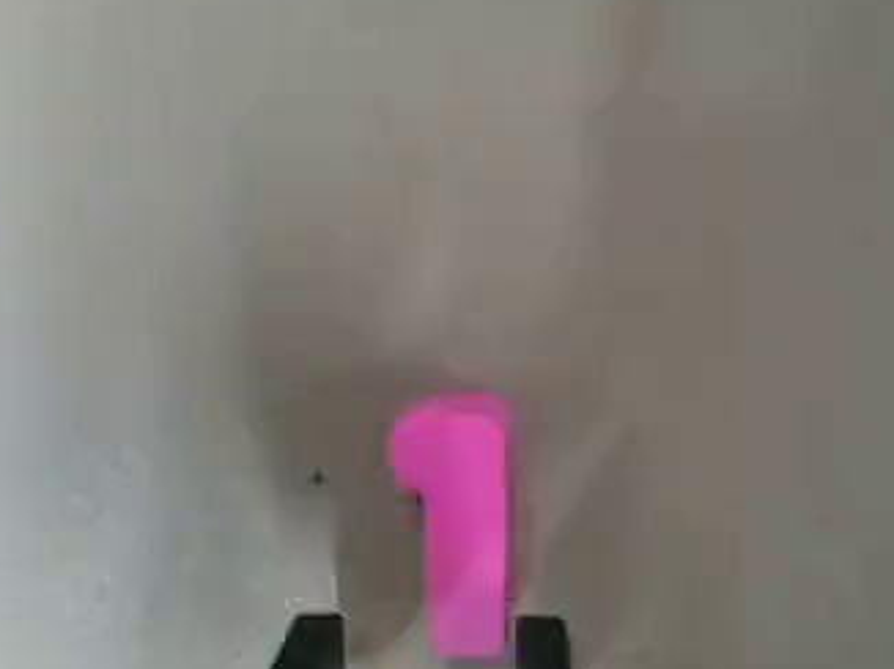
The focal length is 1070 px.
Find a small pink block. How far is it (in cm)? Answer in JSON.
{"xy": [448, 437], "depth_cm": 15.3}
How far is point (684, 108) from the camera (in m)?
0.150
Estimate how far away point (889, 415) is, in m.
0.158
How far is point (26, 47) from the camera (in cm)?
15.5
